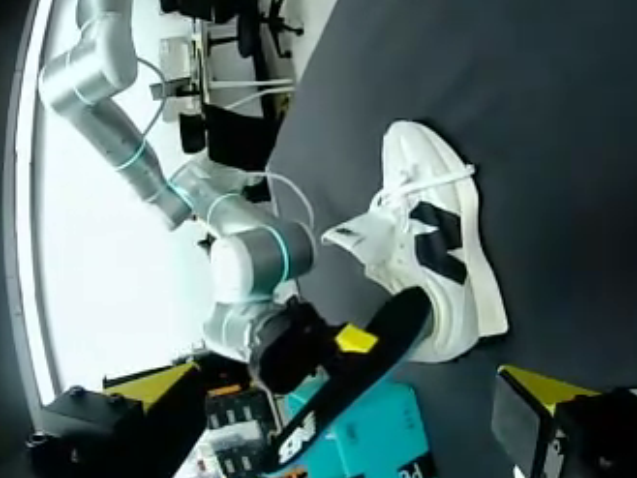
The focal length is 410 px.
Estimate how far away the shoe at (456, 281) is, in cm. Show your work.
Physical span ≈ 21.0 cm
Endpoints: (384, 186), (496, 334)
Span in the image = √((496 − 384)² + (334 − 186)²) = 186 px
Depth = focal length × physical span / span in the image = 410 × 21.0 / 186 = 46.3 cm
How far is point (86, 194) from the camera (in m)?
3.095
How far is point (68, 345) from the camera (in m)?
2.717
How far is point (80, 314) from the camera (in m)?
2.823
